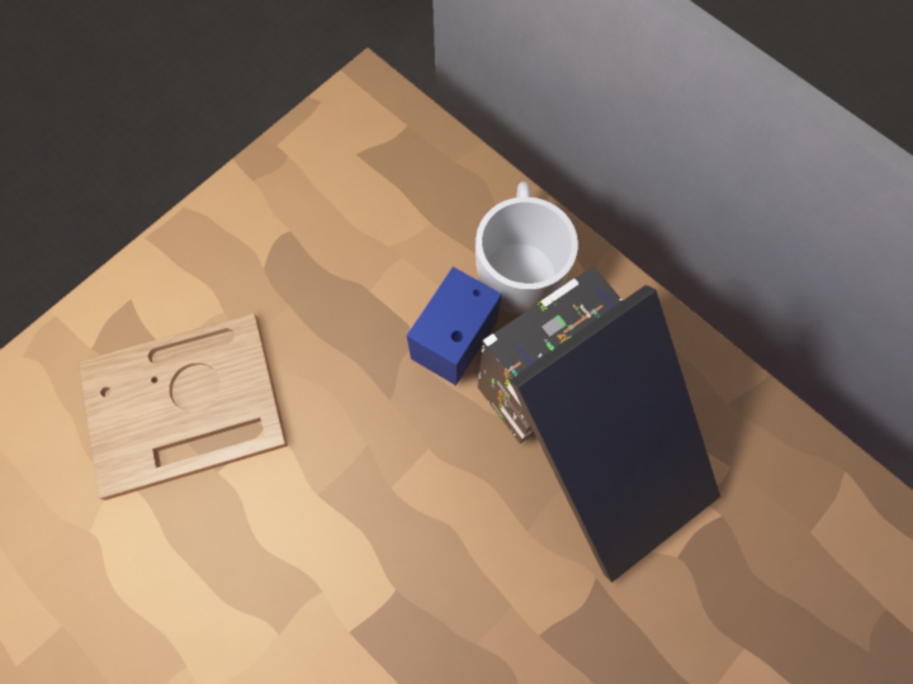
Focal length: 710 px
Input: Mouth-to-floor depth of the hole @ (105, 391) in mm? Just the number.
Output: 9
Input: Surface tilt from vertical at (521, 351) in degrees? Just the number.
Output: 90
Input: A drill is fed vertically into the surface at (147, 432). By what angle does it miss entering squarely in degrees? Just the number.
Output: 0
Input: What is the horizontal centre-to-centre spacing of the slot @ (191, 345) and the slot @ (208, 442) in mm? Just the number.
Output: 94
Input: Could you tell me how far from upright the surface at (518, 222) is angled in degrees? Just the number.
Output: 4
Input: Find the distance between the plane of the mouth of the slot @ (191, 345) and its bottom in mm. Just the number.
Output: 9
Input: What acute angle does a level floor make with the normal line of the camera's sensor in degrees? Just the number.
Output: 72
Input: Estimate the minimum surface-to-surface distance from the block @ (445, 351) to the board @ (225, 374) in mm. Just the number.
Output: 129
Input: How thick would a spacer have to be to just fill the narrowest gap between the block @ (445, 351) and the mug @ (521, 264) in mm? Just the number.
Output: 6
